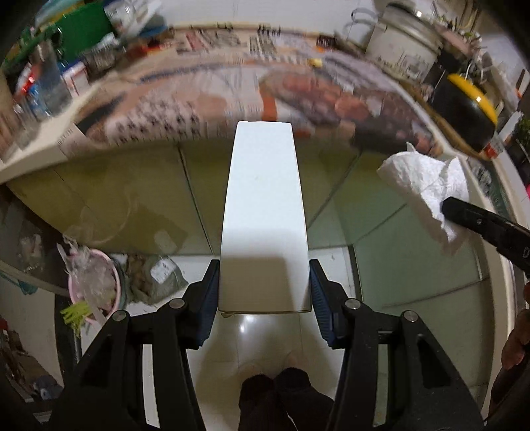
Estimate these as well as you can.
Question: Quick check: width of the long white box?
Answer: 43 mm

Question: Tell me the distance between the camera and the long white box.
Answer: 107 mm

